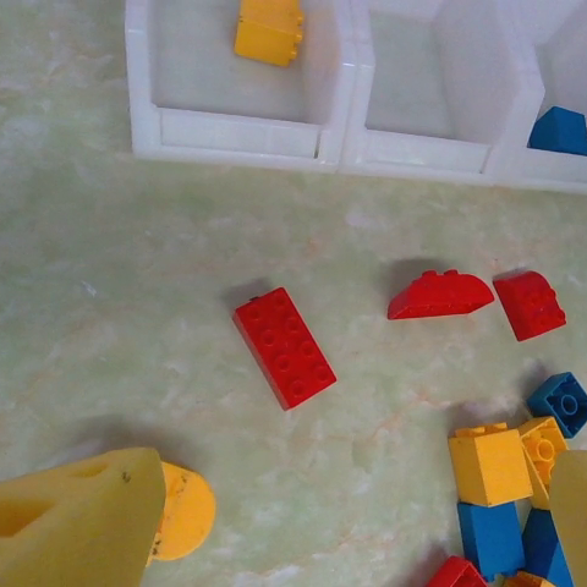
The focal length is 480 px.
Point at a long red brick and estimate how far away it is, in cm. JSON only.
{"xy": [284, 346], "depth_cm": 26.9}
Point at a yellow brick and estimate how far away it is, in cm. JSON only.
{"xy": [268, 27], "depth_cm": 32.2}
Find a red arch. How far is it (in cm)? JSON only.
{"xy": [439, 295], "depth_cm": 29.9}
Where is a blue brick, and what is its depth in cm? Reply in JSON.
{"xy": [559, 130], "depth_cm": 37.8}
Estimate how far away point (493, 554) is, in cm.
27.7
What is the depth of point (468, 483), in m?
0.286
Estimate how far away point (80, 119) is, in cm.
29.1
